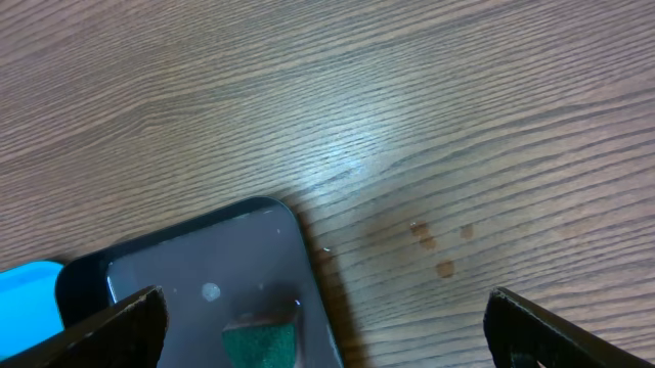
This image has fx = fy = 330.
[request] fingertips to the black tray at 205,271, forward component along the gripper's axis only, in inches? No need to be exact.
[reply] around 5 inches
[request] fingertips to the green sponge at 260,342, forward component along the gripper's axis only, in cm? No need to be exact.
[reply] around 9 centimeters
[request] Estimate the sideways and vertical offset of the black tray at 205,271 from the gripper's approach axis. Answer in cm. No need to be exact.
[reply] left 9 centimeters, then down 10 centimeters
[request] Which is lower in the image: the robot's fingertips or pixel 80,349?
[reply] pixel 80,349
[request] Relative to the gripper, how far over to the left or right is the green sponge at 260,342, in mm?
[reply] left 45 millimeters
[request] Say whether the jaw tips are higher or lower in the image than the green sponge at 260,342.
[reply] higher
